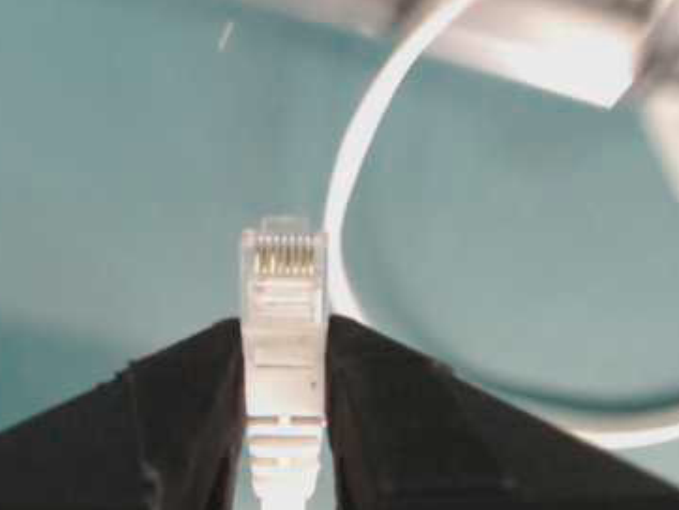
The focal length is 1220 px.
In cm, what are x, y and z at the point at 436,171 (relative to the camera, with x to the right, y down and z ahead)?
(1.8, -1.5, 22.7)

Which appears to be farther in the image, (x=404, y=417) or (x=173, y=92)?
(x=173, y=92)

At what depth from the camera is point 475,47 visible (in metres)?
0.210

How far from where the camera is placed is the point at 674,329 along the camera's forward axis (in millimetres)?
235

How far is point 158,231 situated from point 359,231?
38mm

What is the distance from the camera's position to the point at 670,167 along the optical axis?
0.744 feet

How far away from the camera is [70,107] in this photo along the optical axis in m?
0.224

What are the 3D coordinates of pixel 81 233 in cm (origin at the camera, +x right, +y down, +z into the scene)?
(-4.9, -0.4, 23.1)

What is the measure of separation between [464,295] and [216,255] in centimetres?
4.8

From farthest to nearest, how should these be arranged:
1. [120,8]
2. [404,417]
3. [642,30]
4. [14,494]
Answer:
1. [120,8]
2. [642,30]
3. [404,417]
4. [14,494]

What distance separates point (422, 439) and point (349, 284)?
0.133 m

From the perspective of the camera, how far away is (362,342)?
5.44 inches

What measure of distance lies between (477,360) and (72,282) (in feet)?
0.262

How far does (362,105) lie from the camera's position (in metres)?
0.219

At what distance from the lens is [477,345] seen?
236mm

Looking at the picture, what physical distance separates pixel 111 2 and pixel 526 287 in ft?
0.305

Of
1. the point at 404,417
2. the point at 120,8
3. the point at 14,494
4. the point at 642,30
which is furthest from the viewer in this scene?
the point at 120,8

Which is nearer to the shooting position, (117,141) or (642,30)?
(642,30)

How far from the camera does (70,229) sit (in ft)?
0.757

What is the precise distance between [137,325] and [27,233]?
0.090ft

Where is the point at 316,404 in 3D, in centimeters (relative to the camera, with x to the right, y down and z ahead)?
(-0.3, 1.9, 15.6)

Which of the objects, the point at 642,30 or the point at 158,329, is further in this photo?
the point at 158,329

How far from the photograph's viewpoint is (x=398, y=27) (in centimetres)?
20.2
